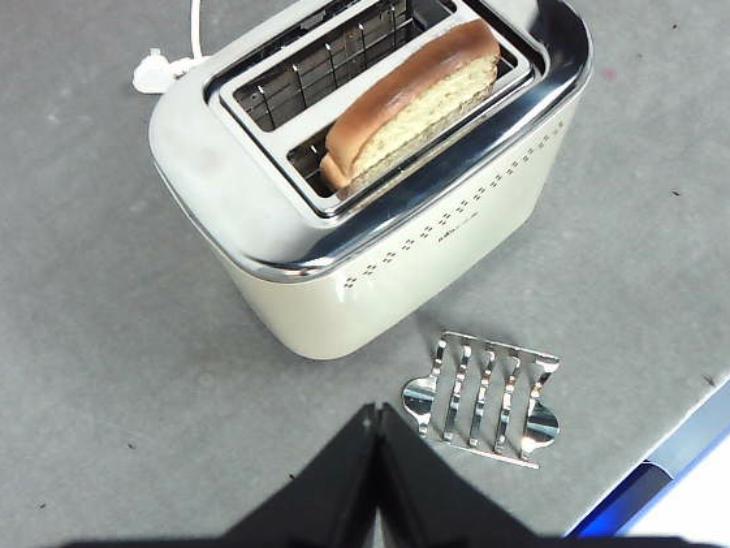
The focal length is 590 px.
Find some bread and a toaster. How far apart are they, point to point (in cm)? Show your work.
Bread: pixel (446, 77), depth ≈ 28.9 cm
Toaster: pixel (331, 266), depth ≈ 29.4 cm
Offset in the image plane ≈ 10.8 cm
Depth offset = 29.4 - 28.9 = 0.5 cm
Total distance = √(offset in the image plane² + depth offset²) = √(10.8² + 0.5²) = 10.8 cm
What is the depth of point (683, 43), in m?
0.568
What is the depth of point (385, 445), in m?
0.107
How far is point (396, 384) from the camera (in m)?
0.459
